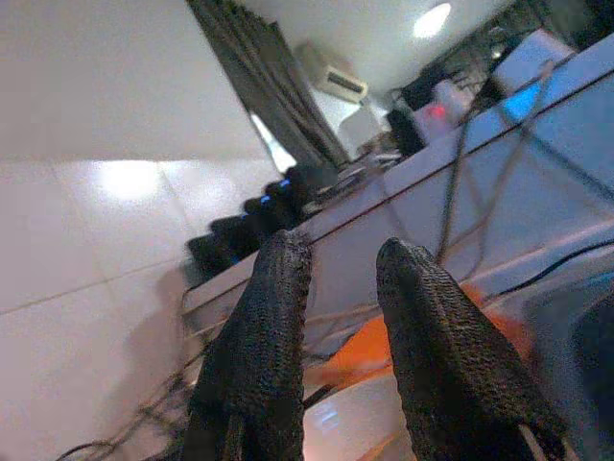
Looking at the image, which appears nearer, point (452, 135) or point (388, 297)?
point (388, 297)

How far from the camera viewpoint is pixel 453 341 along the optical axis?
0.064m

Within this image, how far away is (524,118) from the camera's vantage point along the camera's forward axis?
455 mm

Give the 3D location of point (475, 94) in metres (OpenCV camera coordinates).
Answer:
(0.219, -0.182, 0.514)

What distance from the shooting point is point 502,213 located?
0.494 m

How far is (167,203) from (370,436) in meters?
0.773

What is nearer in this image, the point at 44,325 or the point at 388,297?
the point at 388,297

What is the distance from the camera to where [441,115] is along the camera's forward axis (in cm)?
54.4

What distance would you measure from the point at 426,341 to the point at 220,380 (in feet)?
0.119

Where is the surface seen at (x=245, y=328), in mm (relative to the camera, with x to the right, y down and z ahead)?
(-11, 17, 67)

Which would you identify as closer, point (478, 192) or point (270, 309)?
point (270, 309)

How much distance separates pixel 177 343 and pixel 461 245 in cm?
58.0

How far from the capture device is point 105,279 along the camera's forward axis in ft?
2.389

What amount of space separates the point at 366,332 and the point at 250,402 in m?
0.446

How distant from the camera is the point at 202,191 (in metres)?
1.019

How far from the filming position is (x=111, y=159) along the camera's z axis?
2.799ft

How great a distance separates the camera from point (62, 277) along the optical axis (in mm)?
675

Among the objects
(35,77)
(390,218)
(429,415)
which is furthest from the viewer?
(35,77)

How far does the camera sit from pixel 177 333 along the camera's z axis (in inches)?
31.19

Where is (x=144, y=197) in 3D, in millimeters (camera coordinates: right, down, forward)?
(-378, -77, 874)

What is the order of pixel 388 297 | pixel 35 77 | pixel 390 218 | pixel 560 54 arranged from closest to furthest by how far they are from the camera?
pixel 388 297 → pixel 560 54 → pixel 390 218 → pixel 35 77

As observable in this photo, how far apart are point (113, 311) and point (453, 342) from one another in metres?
0.769

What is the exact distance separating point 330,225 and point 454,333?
548 millimetres
